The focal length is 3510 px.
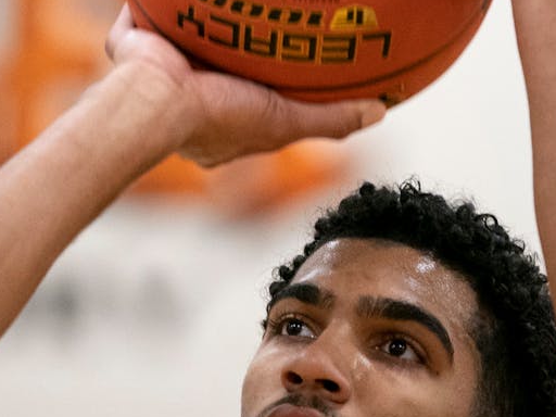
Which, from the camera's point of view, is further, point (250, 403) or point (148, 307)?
point (148, 307)

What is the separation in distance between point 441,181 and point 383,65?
25.9 feet

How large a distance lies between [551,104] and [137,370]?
8.73 meters

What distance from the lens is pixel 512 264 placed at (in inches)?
227

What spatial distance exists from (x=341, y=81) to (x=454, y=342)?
1.58 feet

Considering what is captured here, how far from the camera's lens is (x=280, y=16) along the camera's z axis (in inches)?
194

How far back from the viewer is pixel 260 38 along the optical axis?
4.99 metres

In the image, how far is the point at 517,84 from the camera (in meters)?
13.1

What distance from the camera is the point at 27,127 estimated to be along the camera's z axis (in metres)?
13.7

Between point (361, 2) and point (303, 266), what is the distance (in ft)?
2.58

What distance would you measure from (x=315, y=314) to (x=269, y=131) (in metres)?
0.34

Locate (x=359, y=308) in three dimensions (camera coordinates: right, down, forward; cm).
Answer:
(12, 15, 526)

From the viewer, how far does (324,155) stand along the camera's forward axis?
13695 millimetres

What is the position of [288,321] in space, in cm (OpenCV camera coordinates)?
(2, 17, 539)

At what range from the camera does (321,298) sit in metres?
5.32

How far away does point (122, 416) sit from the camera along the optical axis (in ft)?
43.0

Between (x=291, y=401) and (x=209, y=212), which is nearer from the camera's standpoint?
(x=291, y=401)

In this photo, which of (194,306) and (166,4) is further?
(194,306)

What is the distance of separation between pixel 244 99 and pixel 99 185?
15.5 inches

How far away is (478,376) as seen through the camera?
542 cm

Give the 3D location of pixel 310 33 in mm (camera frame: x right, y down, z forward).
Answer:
(45, -247, 4946)
